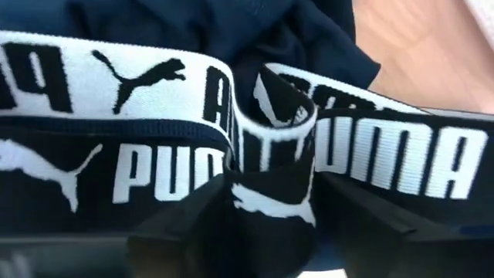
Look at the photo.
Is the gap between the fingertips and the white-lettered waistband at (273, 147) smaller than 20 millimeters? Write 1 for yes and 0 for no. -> 0
